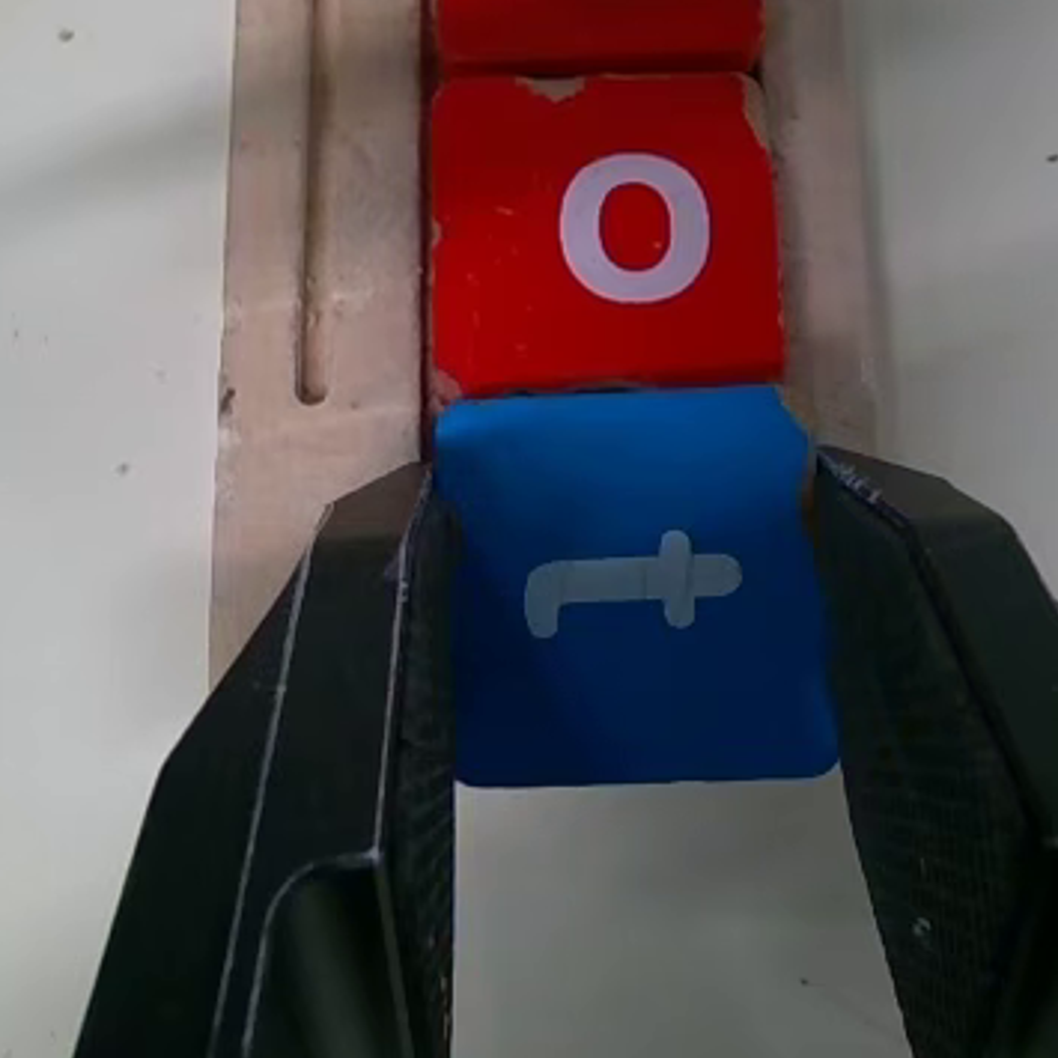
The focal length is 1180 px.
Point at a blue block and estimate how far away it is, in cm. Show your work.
Location: (678, 666)
Endpoints: (621, 394), (648, 783)
Size in pixels = √((648 − 621)² + (783 − 394)²) = 390 px
Actual size ≈ 3.1 cm
Distance from the camera = focal length × actual size / size in pixels = 1180 × 3.1 / 390 = 9.4 cm
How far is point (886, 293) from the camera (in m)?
0.12
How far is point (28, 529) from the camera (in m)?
0.11
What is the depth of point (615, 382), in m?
0.10
